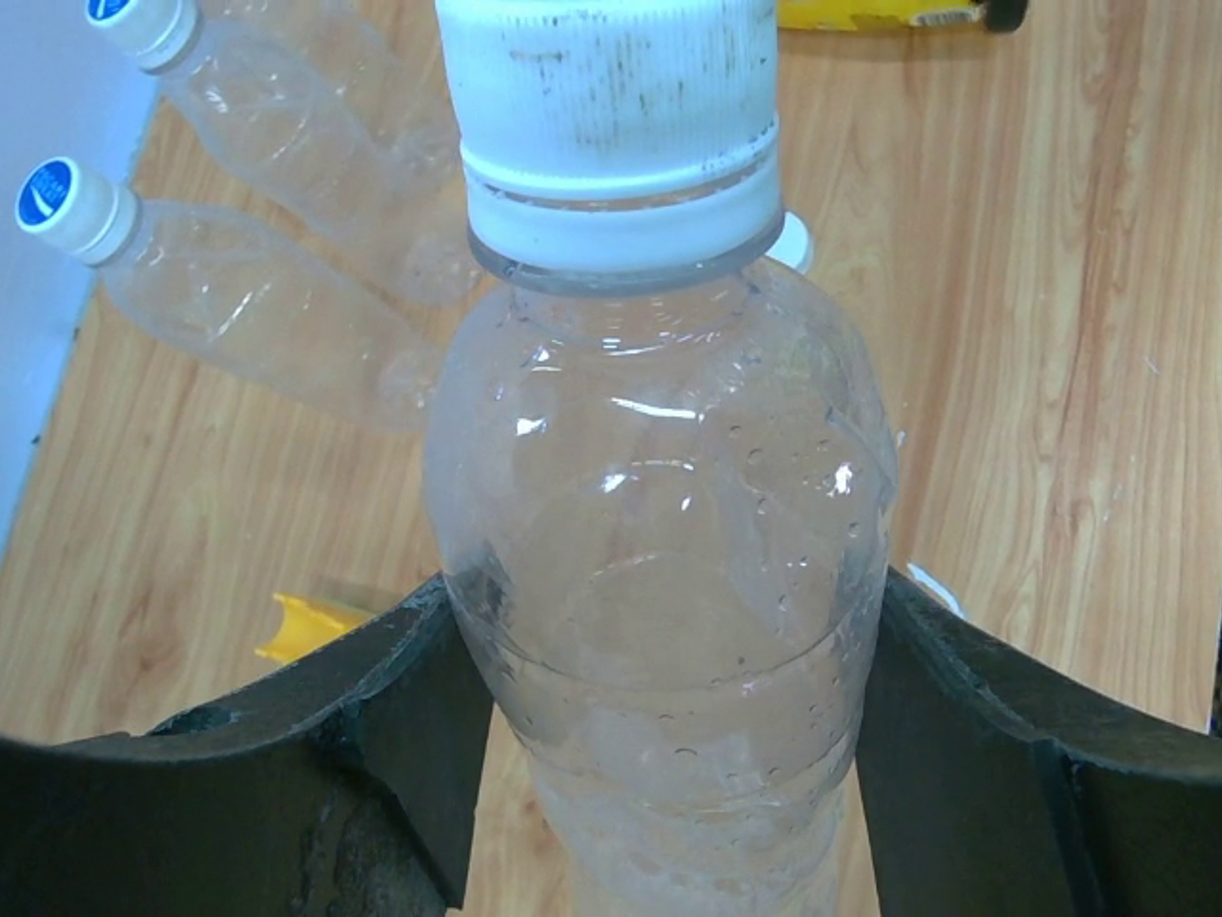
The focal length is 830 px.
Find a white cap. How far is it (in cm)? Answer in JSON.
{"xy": [611, 94], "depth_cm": 6.3}
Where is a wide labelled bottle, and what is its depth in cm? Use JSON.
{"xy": [661, 469], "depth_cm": 8.4}
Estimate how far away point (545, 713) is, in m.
0.102
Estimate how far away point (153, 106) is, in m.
0.609
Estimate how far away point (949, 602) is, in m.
0.361
